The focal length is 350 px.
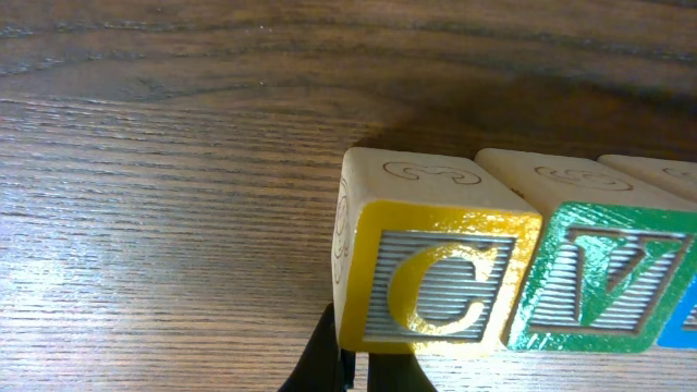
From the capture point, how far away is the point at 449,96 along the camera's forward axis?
7.7 cm

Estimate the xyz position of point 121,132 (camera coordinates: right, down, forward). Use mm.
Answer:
(-49, -14, 76)

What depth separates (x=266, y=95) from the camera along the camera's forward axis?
7.5cm

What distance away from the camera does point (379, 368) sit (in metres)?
0.062

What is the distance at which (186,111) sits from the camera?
7.5cm

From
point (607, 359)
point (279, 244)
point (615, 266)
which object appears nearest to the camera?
point (615, 266)

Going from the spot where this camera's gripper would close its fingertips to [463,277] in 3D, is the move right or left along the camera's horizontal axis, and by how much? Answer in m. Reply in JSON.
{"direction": "right", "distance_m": 0.021}

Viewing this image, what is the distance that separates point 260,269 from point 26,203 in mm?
55

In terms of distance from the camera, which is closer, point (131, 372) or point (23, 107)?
point (23, 107)

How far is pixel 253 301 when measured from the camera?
94mm

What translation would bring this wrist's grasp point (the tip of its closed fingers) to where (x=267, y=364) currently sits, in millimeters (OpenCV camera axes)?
(-23, 15, 7)

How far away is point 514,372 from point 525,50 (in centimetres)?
9.5

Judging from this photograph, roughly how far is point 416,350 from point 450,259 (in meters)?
0.020

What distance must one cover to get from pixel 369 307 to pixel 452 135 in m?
0.043

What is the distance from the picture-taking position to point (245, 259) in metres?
0.089

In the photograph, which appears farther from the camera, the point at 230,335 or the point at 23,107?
the point at 230,335

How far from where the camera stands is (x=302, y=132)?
7.8cm

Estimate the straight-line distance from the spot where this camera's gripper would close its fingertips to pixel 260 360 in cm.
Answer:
2.9

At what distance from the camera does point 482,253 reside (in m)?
0.059

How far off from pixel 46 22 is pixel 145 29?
0.018 m

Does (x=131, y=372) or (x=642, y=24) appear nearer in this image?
(x=642, y=24)

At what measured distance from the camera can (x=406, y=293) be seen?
0.061 m

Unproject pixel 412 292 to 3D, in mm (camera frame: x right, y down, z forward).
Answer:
(11, 16, 61)

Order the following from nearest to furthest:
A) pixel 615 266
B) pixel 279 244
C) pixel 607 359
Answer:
pixel 615 266
pixel 279 244
pixel 607 359

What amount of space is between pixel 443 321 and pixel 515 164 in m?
0.035

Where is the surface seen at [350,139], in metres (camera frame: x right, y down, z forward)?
(0.000, -0.013, 0.079)

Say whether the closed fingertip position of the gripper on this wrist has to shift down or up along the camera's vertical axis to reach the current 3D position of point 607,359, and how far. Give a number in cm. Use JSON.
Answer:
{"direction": "down", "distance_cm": 1.8}
